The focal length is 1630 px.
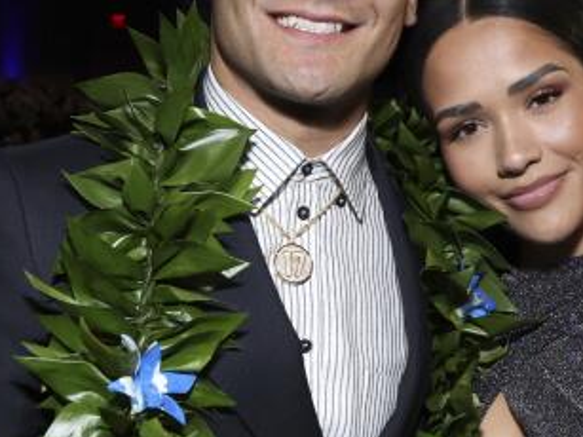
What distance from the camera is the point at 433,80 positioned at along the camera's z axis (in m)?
1.78

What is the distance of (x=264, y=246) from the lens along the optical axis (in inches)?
62.3

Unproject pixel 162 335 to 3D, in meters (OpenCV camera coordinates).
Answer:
(-0.11, 0.10, 1.46)

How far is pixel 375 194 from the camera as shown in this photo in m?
1.69

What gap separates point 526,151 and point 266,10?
330mm

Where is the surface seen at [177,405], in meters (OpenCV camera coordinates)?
(-0.10, 0.16, 1.42)

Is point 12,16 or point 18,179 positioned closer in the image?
point 18,179

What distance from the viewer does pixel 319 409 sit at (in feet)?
5.01

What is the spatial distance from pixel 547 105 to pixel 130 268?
52cm

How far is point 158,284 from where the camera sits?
148 cm

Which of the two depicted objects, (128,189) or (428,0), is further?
(428,0)

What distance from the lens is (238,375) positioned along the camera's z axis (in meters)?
1.47

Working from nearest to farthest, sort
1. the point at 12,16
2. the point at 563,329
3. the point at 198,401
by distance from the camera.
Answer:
the point at 198,401, the point at 563,329, the point at 12,16

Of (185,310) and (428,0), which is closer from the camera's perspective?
(185,310)

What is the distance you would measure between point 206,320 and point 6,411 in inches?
7.5

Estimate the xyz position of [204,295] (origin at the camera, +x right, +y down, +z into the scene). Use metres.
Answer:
(-0.08, 0.07, 1.48)

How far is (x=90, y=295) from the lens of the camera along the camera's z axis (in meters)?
1.44

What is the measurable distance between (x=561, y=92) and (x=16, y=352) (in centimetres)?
66

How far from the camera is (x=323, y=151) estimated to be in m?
1.62

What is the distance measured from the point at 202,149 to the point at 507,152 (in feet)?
1.16

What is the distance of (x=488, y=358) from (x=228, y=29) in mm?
433

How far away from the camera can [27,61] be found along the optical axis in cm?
1764

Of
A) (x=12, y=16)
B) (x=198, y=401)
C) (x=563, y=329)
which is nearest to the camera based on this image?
(x=198, y=401)
